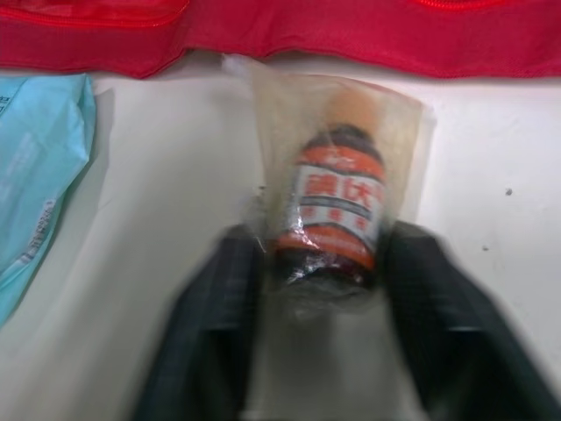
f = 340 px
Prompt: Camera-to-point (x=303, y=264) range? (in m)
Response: 0.080 m

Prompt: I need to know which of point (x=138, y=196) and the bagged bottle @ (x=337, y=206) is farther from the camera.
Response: point (x=138, y=196)

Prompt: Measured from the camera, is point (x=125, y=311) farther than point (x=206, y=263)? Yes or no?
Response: yes

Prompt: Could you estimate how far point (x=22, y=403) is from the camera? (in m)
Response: 0.091 m

